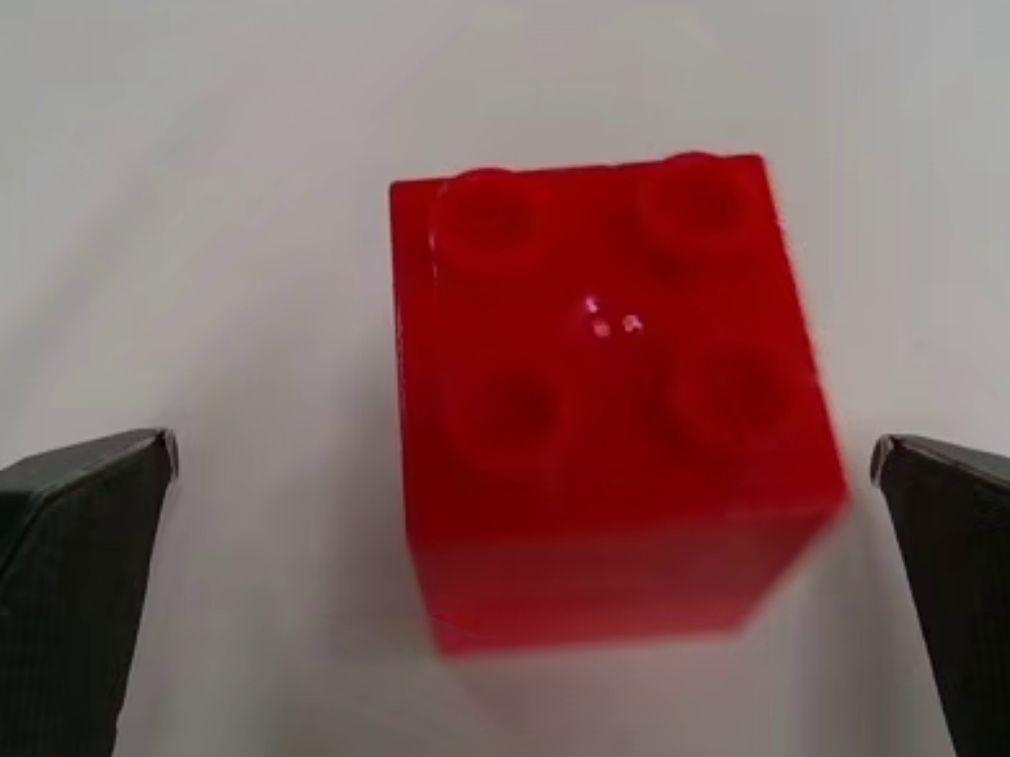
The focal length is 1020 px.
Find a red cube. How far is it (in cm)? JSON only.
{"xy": [623, 458], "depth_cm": 7.6}
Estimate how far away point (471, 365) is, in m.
0.078
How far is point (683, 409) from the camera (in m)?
0.075
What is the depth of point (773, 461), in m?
0.075
